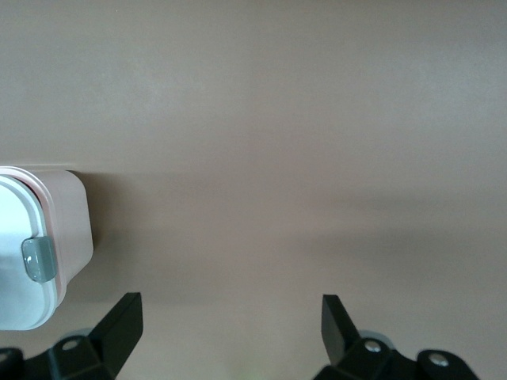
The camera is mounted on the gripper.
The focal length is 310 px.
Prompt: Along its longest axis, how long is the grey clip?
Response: around 68 millimetres

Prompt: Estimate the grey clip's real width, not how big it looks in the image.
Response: Probably around 43 millimetres.

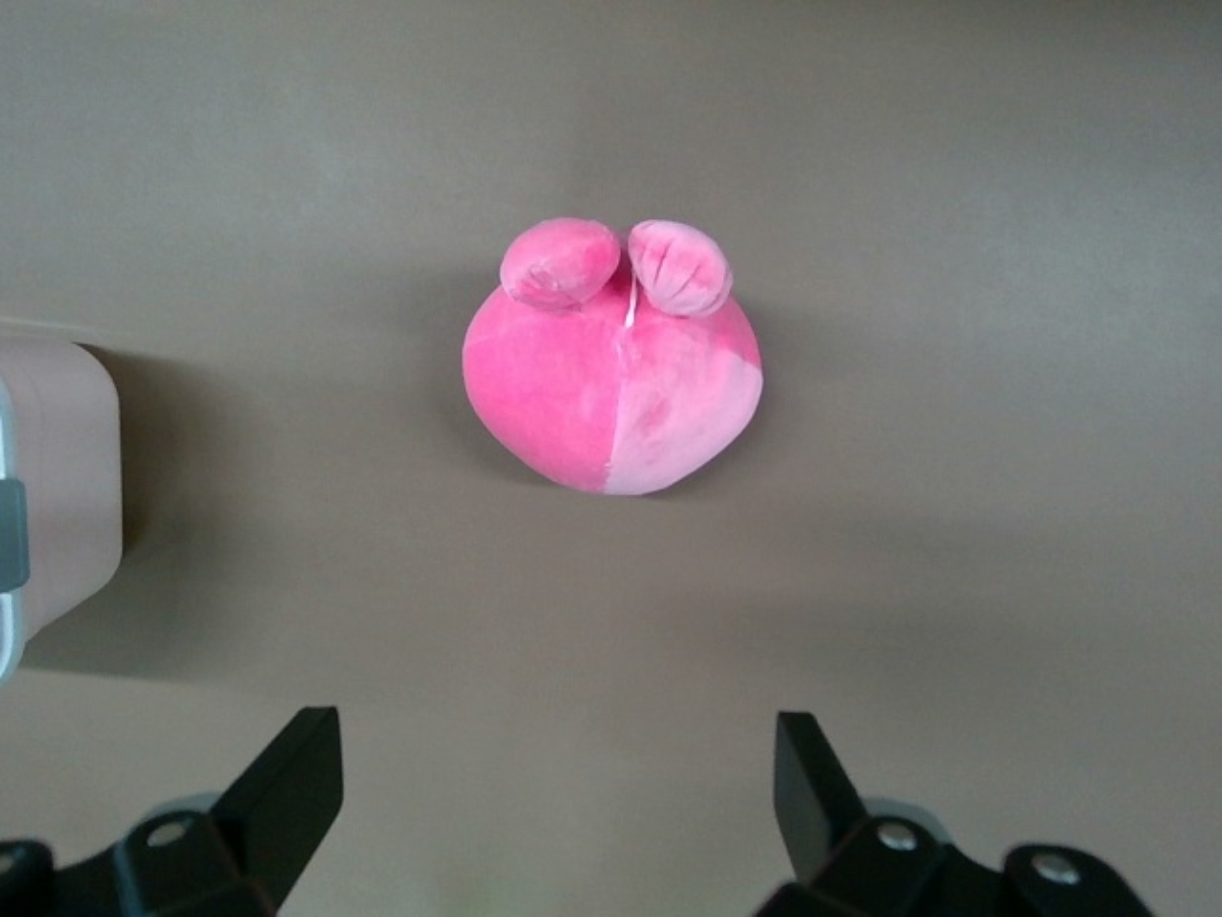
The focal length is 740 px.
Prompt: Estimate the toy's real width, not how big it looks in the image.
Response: Probably around 182 millimetres.

